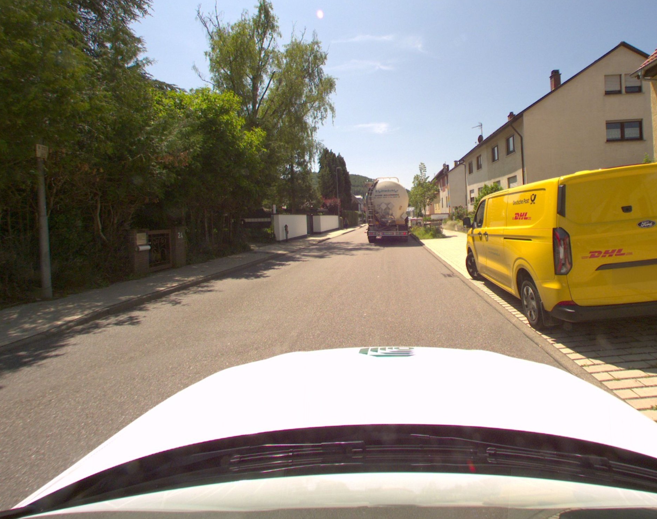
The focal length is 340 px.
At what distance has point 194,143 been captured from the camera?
419 inches

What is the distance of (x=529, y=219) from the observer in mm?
4016

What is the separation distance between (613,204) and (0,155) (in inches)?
356

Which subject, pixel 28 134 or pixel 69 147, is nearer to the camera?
pixel 28 134

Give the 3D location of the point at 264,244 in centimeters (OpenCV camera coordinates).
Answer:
(-348, -94, 2053)

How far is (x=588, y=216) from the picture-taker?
328cm

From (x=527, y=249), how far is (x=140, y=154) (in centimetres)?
868

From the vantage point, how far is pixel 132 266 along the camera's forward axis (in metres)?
9.94

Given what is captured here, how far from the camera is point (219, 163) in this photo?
11.8 m

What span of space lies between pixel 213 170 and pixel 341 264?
535 centimetres

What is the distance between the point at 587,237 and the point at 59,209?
9753 mm

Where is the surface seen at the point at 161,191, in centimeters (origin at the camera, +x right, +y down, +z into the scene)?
(-441, -188, 986)

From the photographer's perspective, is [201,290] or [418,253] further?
[418,253]

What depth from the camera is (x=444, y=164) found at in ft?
185

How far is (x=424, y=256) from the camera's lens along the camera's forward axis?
1267 centimetres

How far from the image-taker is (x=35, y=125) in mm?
6242

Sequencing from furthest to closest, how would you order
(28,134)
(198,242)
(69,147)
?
(198,242), (69,147), (28,134)

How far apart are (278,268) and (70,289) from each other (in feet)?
16.0

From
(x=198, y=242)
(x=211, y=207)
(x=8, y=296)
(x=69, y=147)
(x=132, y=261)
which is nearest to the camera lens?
(x=8, y=296)

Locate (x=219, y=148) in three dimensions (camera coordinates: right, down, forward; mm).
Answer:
(-3521, -3675, 11676)

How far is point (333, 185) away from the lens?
55.5 meters

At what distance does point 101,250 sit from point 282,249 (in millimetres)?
9200
